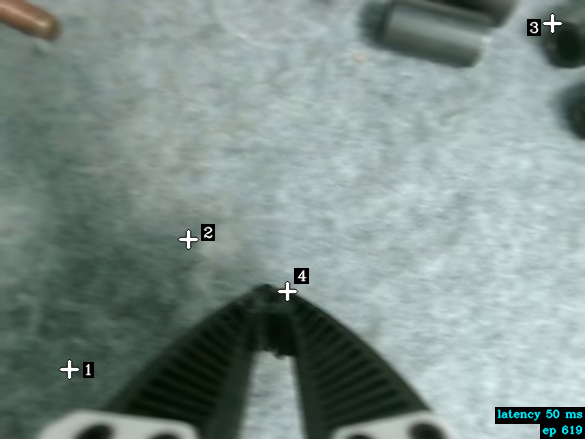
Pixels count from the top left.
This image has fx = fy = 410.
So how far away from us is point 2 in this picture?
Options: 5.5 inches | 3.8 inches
5.5 inches
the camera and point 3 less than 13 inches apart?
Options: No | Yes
Yes
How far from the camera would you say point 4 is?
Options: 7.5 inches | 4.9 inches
4.9 inches
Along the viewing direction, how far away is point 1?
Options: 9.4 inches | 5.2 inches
5.2 inches
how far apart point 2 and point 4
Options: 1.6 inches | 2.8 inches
1.6 inches
